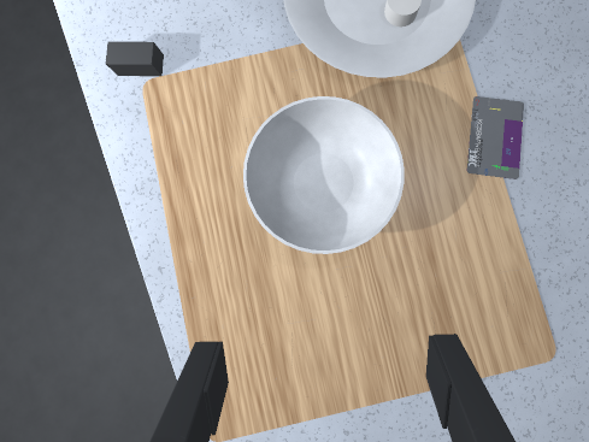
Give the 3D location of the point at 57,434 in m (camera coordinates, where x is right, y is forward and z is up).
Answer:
(-0.636, 1.192, -0.572)

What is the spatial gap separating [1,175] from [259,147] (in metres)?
1.205

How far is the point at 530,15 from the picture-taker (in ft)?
1.477

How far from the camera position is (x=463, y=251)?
0.426 meters

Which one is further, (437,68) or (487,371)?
(437,68)

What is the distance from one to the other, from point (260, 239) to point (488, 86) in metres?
0.297

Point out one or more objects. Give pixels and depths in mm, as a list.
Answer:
- bowl (323, 175): 442 mm
- card (495, 137): 436 mm
- block (134, 58): 445 mm
- cylinder (402, 5): 433 mm

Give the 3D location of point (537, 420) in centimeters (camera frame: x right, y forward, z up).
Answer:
(23.6, 40.4, -19.3)

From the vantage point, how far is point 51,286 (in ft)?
4.068

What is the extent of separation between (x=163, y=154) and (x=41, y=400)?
1.079m

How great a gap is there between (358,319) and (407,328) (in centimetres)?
5.0

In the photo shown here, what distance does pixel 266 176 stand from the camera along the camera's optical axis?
0.430 metres

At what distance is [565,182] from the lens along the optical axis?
427 mm

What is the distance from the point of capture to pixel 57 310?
1231 mm

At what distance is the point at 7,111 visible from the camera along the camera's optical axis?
1.311 metres

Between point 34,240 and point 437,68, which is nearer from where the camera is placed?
point 437,68

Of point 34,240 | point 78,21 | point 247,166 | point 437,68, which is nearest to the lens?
point 247,166

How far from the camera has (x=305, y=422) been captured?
421 mm
